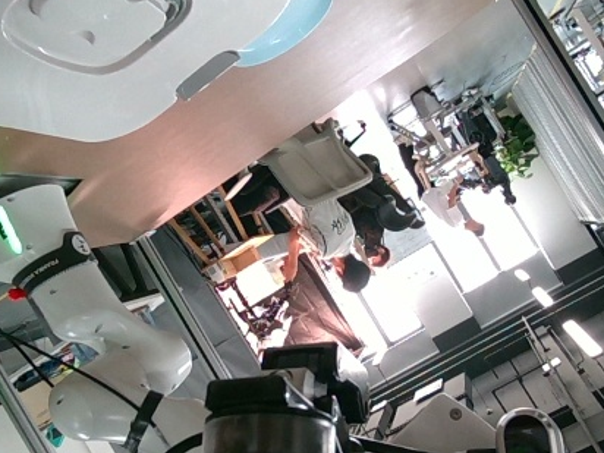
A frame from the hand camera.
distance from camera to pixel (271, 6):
48.1 cm
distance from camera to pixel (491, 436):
32.8 cm
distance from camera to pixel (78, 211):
114.5 cm
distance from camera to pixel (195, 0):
41.5 cm
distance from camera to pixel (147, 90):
48.6 cm
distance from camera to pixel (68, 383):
83.4 cm
